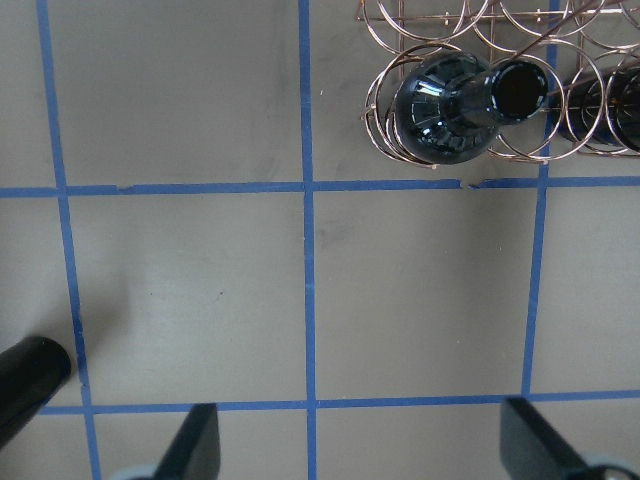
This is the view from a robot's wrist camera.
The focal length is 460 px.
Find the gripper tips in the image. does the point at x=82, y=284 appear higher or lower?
higher

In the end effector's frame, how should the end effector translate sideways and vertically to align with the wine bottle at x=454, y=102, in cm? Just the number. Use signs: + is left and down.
-6.2, -12.6

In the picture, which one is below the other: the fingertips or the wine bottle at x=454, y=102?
the fingertips

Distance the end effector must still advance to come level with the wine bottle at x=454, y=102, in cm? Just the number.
11.0

